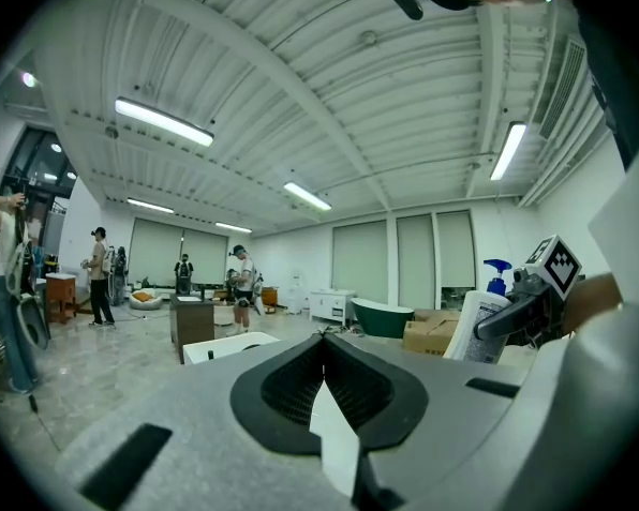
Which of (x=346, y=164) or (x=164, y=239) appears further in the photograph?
(x=164, y=239)

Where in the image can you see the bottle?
(470, 324)

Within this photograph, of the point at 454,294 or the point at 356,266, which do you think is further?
the point at 356,266

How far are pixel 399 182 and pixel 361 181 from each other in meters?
0.709

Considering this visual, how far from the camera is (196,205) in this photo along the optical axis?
11.622 feet

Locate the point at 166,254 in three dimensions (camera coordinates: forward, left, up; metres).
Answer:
(4.017, 4.871, 0.023)

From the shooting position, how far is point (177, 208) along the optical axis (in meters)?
3.604

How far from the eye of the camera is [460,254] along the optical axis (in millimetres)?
2697

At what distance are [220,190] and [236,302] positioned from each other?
237.4 centimetres

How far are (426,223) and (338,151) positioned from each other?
2.460 meters

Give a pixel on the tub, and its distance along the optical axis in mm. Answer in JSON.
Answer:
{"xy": [226, 347], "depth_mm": 1078}

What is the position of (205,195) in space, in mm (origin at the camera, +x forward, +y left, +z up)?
(3135, 2622, 1384)

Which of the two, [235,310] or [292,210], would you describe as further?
[292,210]

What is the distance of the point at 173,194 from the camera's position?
2878 mm

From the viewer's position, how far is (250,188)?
2.661 metres

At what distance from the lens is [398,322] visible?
2.646 m

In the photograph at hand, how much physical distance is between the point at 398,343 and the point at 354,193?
2912 millimetres

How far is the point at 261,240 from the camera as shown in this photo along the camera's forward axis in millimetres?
5902

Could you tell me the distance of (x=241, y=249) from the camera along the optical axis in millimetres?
2433
